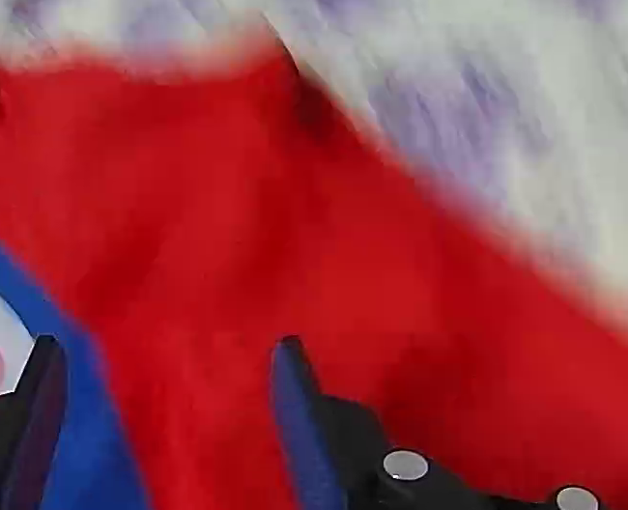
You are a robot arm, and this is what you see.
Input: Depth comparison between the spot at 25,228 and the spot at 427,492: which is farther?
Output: the spot at 25,228
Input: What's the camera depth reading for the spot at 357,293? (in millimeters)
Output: 197 mm
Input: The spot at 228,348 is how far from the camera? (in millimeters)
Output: 206 mm
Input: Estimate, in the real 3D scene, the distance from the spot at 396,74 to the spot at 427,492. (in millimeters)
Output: 181 mm
